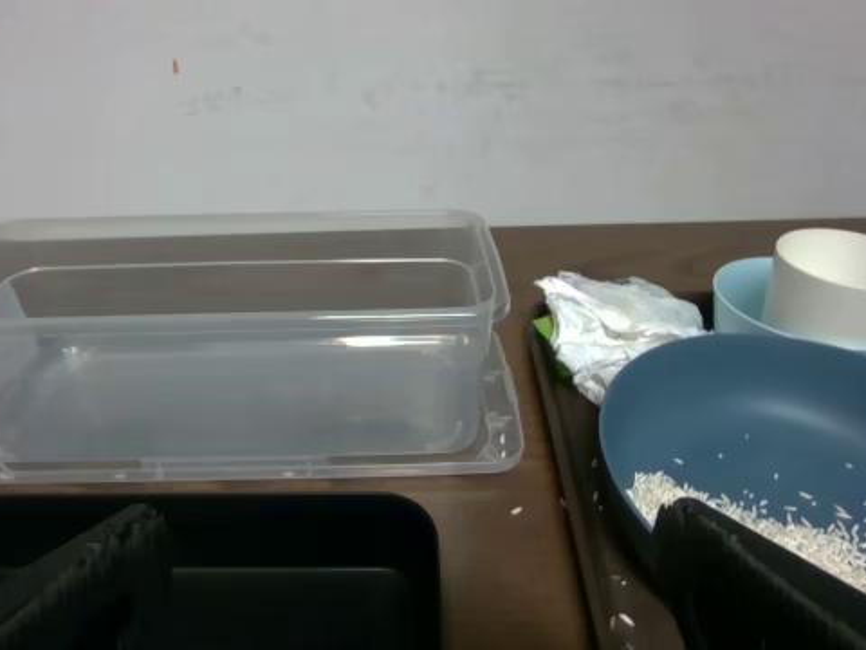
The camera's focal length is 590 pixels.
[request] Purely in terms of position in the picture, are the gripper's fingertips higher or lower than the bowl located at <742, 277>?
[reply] Lower.
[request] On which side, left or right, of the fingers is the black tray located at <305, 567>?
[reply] Left.
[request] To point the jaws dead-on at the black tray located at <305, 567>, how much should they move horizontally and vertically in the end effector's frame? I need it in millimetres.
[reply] 47 millimetres left, 147 millimetres down.
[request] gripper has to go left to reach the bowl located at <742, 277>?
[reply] No.
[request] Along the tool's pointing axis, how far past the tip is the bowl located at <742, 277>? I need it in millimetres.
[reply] Roughly 314 millimetres.
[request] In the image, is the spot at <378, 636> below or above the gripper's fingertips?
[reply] Below.
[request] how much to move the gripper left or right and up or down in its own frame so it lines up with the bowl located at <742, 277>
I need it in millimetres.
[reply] 235 millimetres right, 78 millimetres down.
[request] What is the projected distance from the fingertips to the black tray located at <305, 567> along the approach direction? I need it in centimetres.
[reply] Roughly 12.3 centimetres.
